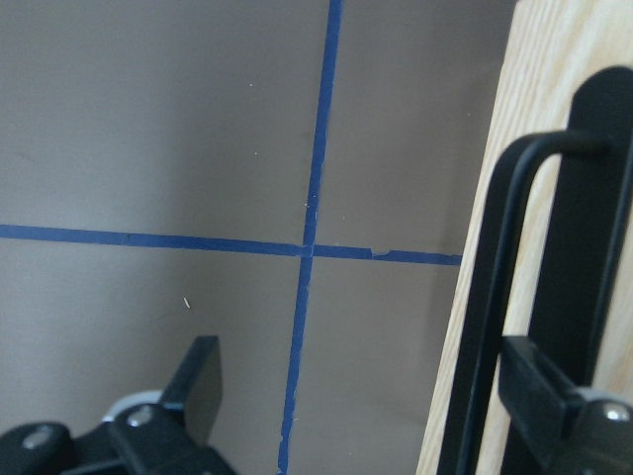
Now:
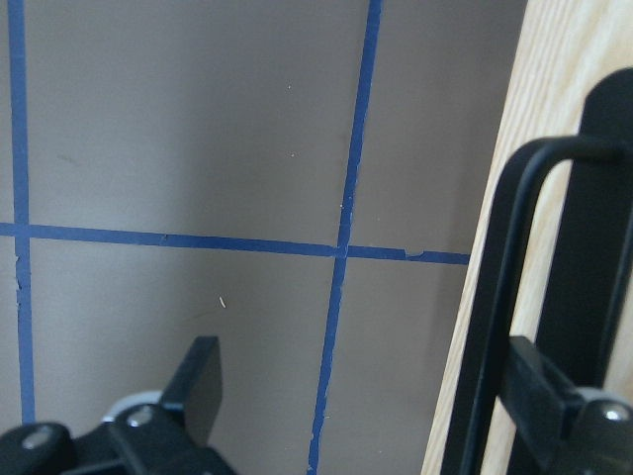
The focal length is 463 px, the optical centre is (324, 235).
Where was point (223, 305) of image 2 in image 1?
[187, 305]
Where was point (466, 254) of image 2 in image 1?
[432, 253]
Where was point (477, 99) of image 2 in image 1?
[440, 98]
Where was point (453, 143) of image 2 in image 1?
[417, 142]
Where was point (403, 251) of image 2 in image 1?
[369, 251]
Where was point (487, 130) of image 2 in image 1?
[450, 128]
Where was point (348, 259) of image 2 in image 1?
[314, 259]
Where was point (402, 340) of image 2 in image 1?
[370, 340]
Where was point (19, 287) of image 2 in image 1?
out of view
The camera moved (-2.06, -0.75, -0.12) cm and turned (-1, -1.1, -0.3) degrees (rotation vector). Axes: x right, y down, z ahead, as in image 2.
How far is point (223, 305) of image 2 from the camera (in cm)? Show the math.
Same point in image 1: (187, 305)
Lens distortion: small
Without the rotation = (187, 305) rotated by (1, 1.1, 0.3) degrees = (197, 296)
Shift in x = 197 − 223 = -26 px
Pixels from centre = 197 − 324 = -127 px
Depth = (focal length × move right − pixels from centre × move ahead) ÷ shift = (463 × (-2.06) − (-127) × (-0.12)) ÷ (-26) = (-953.78 − 15.24) ÷ (-26) = -969.02 ÷ (-26) = 37.3 cm
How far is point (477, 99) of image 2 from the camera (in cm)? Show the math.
Same point in image 1: (440, 98)
Lens distortion: small
Without the rotation = (440, 98) rotated by (1, 1.1, 0.3) degrees = (451, 89)
Shift in x = 451 − 477 = -26 px
Pixels from centre = 451 − 324 = 127 px
Depth = (focal length × move right − pixels from centre × move ahead) ÷ shift = (463 × (-2.06) − 127 × (-0.12)) ÷ (-26) = (-953.78 − (-15.24)) ÷ (-26) = -938.54 ÷ (-26) = 36.1 cm
